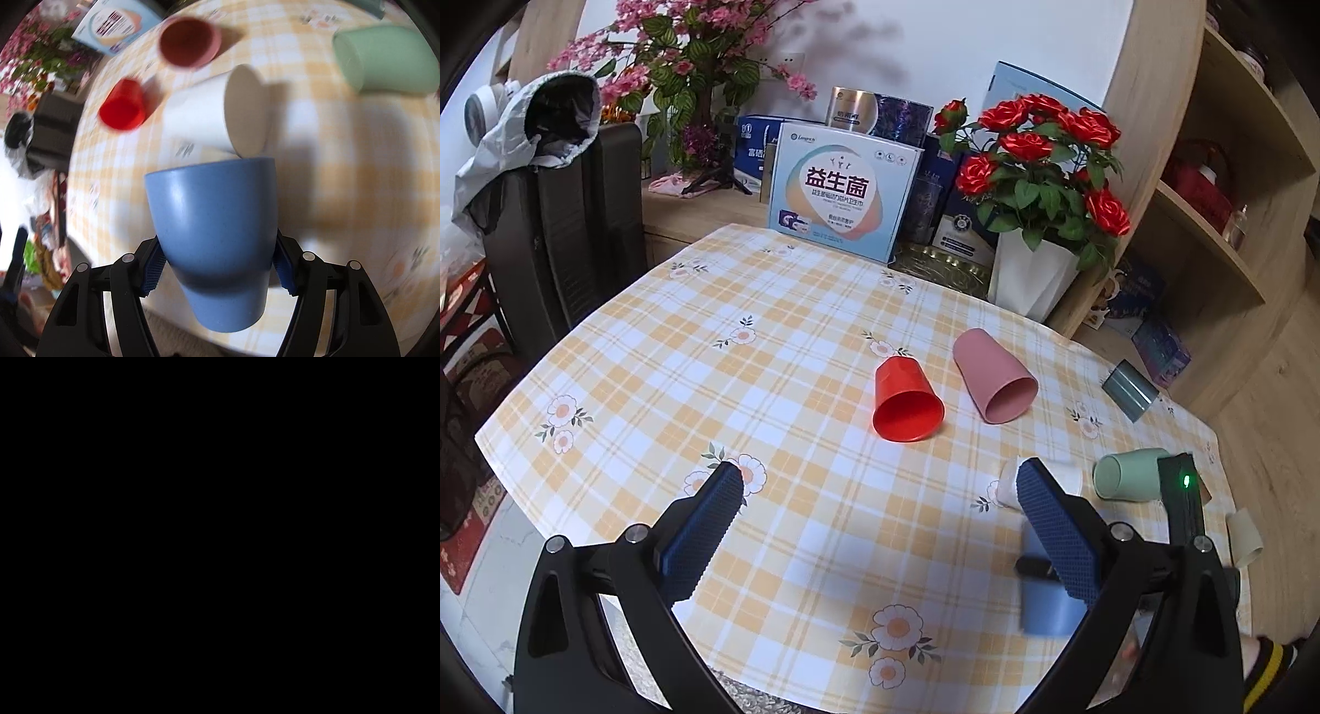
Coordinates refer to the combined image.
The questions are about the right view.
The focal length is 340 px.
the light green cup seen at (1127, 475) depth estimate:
29.6 centimeters.
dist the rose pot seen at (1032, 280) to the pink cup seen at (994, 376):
27.4 centimeters.
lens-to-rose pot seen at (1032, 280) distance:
52.1 centimeters.
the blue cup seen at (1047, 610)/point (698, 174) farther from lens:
Point (698, 174).
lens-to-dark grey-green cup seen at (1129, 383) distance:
45.3 centimeters.
